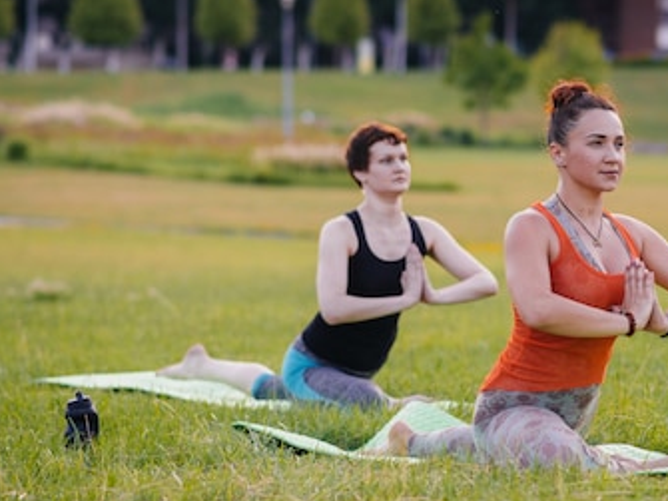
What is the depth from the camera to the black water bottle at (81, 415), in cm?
611.7
